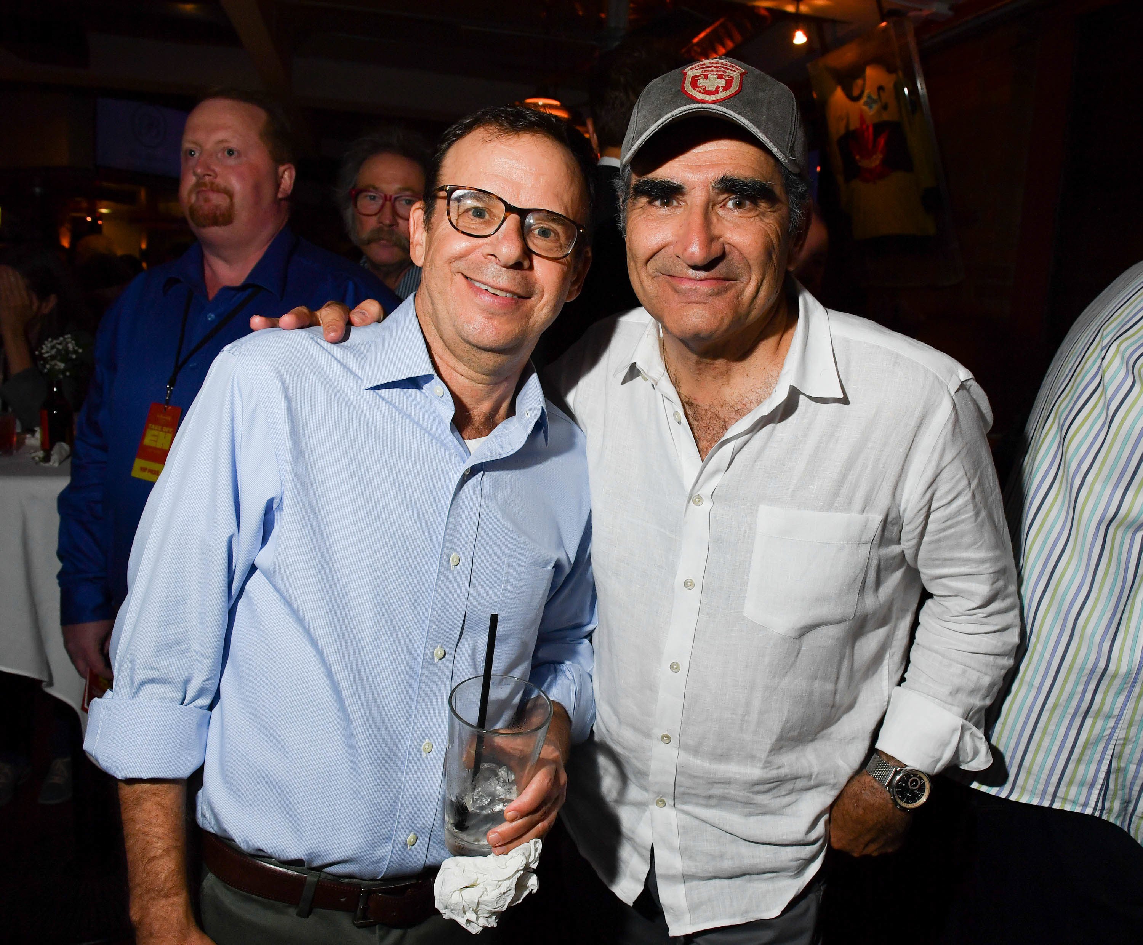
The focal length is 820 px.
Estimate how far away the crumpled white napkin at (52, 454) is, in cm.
315.8
